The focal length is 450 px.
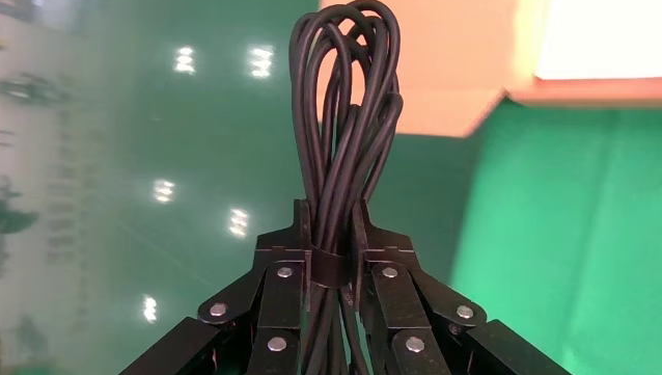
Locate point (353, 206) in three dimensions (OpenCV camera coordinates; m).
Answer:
(0.008, 0.007, 0.157)

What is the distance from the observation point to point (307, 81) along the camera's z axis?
156 mm

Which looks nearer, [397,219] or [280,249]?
[280,249]

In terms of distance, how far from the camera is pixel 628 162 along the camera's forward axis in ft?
1.23

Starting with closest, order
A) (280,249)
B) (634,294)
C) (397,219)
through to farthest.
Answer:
(280,249), (634,294), (397,219)

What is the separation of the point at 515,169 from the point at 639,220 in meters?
0.10

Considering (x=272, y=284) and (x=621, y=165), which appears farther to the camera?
(x=621, y=165)

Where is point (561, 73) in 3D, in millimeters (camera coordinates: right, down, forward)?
(198, -98, 403)

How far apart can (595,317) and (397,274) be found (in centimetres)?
34.6

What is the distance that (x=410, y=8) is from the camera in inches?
19.23

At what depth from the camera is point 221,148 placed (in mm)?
721

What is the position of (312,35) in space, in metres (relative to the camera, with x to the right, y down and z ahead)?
(-0.006, -0.051, 0.153)

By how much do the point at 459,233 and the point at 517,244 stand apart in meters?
0.06

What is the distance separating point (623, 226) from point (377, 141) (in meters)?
0.32

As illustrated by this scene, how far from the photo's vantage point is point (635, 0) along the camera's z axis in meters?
0.37

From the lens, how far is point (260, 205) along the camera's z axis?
653 millimetres

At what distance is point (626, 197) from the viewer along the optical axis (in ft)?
1.23

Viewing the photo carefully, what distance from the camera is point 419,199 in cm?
49.3

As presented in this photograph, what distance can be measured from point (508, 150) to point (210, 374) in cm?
39.6

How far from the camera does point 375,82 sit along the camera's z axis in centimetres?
15.2

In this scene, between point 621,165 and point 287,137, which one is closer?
point 621,165

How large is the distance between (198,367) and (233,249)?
24.37 inches

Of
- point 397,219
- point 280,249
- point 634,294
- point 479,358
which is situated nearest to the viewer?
point 479,358
